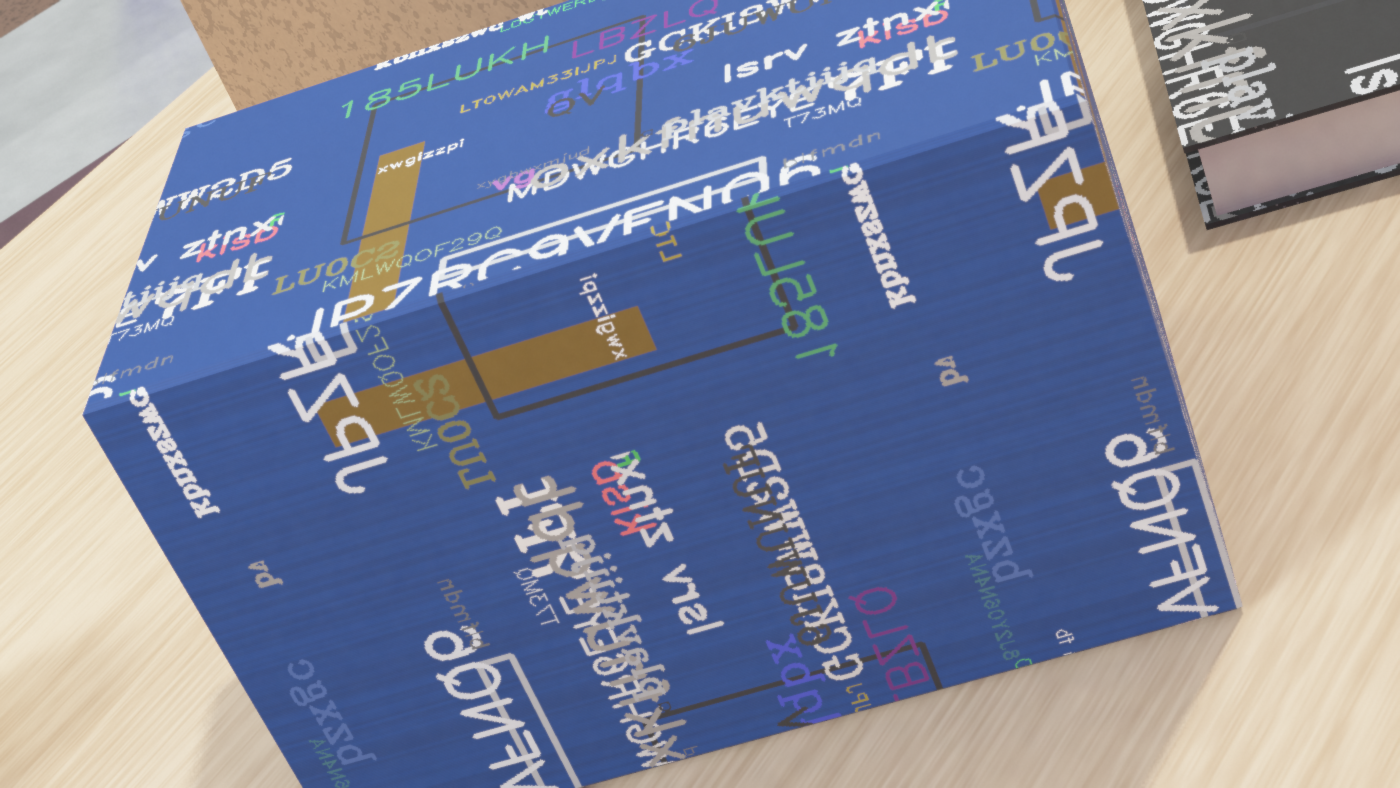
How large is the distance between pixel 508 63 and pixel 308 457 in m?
0.062

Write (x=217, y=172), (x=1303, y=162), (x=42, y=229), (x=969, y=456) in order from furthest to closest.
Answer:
1. (x=42, y=229)
2. (x=1303, y=162)
3. (x=217, y=172)
4. (x=969, y=456)

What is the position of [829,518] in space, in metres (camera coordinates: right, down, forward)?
(0.015, 0.014, 0.299)

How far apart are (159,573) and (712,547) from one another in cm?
13.1

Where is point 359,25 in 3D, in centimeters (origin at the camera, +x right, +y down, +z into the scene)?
(-5.4, -5.8, 41.0)

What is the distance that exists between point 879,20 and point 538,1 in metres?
0.092

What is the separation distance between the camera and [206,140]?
341 millimetres

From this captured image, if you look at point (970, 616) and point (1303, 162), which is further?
point (1303, 162)

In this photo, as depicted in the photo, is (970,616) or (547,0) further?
(547,0)

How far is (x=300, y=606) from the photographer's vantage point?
1.005ft

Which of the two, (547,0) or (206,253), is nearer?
(206,253)

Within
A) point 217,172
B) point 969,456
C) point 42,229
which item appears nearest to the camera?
point 969,456

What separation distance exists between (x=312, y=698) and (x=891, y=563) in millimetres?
72

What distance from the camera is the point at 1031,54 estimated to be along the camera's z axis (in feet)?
0.919

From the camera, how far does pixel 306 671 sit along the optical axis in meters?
0.312

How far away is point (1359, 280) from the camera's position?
13.88 inches

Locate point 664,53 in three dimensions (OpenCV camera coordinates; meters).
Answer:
(-0.004, -0.041, 0.313)

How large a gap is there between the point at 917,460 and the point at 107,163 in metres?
0.294

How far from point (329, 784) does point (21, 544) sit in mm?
123

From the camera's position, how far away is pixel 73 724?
0.375 meters

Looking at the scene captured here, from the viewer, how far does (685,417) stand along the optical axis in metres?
0.291

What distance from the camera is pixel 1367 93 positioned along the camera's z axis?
0.363 m

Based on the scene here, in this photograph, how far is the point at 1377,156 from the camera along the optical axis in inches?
14.57
